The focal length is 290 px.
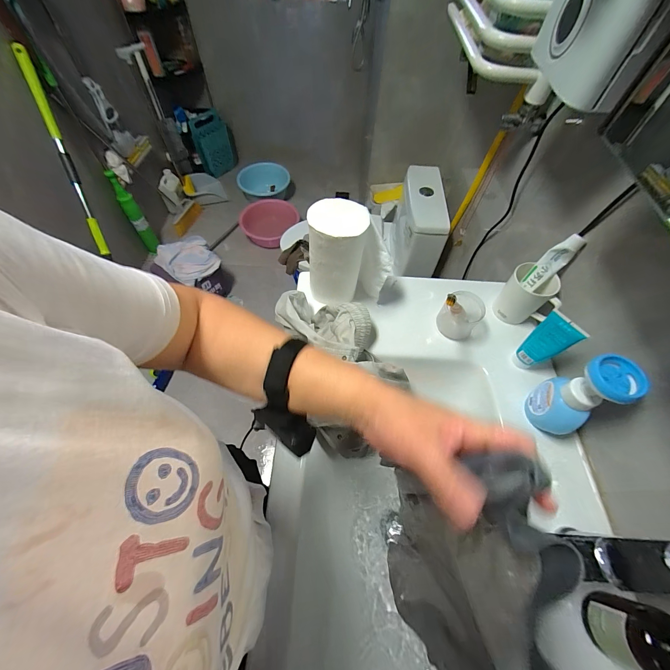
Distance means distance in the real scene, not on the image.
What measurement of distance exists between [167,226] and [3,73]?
887 mm

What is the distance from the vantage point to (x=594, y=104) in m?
0.378

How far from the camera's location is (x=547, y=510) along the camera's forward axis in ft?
0.774

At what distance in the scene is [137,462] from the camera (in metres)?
0.169

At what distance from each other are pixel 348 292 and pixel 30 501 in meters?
0.540

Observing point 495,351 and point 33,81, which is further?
point 33,81

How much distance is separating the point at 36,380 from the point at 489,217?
1307 mm

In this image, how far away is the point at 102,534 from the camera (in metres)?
0.146

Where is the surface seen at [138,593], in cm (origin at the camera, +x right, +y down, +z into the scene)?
(-10.1, 13.2, 15.1)

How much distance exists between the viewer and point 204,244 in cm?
156.2

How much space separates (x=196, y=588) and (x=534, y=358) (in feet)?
1.922

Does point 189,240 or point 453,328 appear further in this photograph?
point 189,240

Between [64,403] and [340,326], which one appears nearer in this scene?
[64,403]

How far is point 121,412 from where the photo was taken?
0.171 metres

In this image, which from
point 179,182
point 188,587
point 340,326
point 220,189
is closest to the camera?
point 188,587

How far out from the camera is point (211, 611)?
7.15 inches

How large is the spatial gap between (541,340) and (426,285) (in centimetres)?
24.8

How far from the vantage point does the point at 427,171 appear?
44.09 inches

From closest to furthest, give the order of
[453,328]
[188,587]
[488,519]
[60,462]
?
[60,462] → [188,587] → [488,519] → [453,328]

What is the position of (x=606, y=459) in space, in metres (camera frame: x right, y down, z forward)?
(0.430, 0.197, 0.467)

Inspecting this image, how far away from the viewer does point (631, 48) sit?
1.085ft

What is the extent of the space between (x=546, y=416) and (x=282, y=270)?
61.03 inches

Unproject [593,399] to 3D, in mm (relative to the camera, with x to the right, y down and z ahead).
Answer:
(375, 93, 427)
